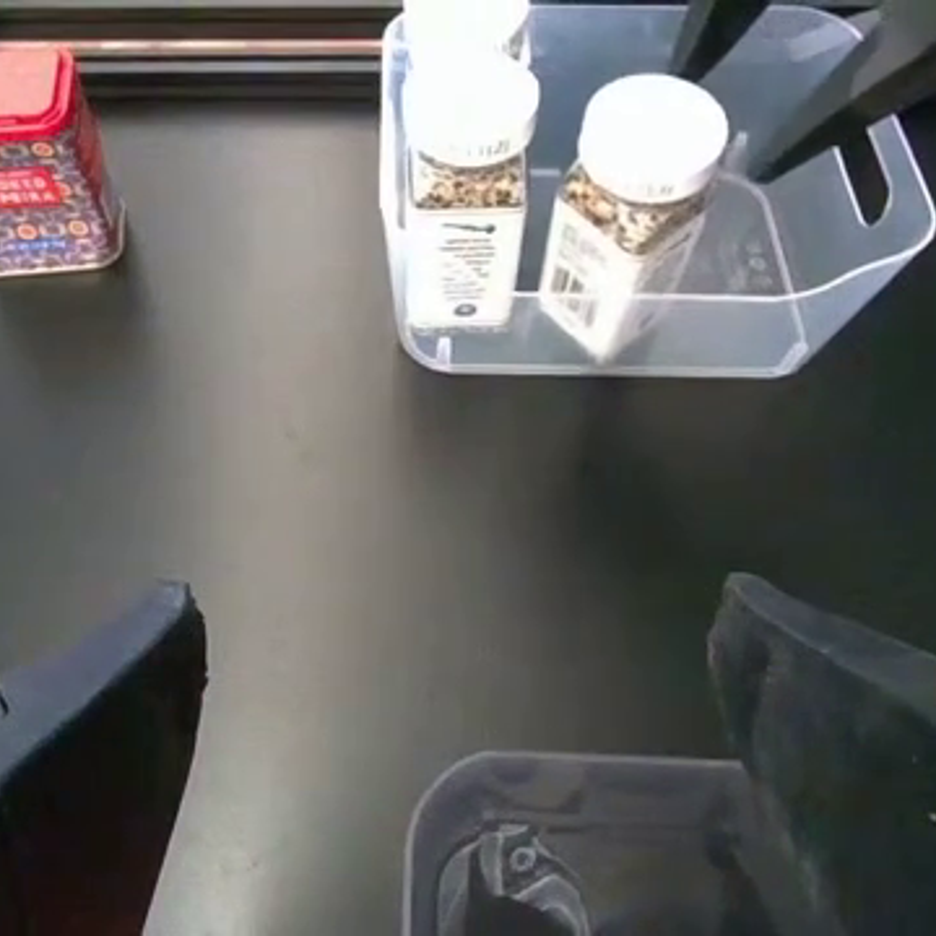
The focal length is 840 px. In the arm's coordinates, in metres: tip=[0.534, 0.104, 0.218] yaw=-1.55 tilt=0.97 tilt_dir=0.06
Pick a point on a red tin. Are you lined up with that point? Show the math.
Red tin: pixel (11, 157)
Spot straight below the gripper: (448, 828)
Offset right in the image: about -0.162 m
Offset up in the image: about 0.246 m
Image right, in the arm's axes = (cos(yaw), sin(yaw)) = (cos(-1.55), sin(-1.55)) = (0.021, -1.000)
Image up, in the arm's axes = (-sin(yaw), cos(yaw)) = (1.000, 0.021)
Move = offset right * image right + offset up * image up = -0.162 * (0.021, -1.000) + 0.246 * (1.000, 0.021) = (0.243, 0.167) m
Target = tip + move = (0.534, 0.104) + (0.243, 0.167) = (0.777, 0.271) m
Length of the move = sqrt(0.243^2 + 0.167^2) = 0.295 m
Lined up (within 0.02 m)? 0.295 >= 0.02, so no
